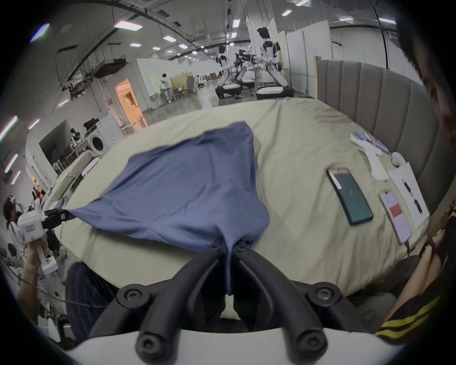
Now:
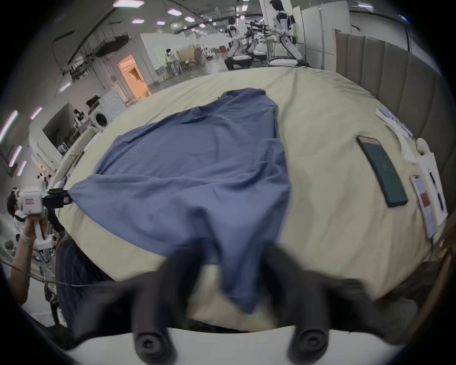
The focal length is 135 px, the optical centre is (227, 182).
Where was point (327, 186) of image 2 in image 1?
[297, 215]
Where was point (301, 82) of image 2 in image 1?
[283, 117]
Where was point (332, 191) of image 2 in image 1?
[301, 219]
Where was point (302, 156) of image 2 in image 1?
[278, 194]
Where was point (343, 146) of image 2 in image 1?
[313, 181]
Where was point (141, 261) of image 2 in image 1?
[160, 278]
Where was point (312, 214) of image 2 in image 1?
[284, 237]
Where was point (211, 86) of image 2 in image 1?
[205, 125]
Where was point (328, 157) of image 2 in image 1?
[299, 192]
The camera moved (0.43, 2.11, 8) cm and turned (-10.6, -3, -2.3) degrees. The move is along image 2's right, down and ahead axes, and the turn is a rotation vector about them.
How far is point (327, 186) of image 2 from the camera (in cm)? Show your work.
Match in image 1: (297, 215)
Lens distortion: too large to triangulate
Depth by eye ~ 15.8 cm
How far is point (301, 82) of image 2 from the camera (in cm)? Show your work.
Match in image 1: (283, 117)
Lens distortion: too large to triangulate
Depth by eye ~ 40.5 cm
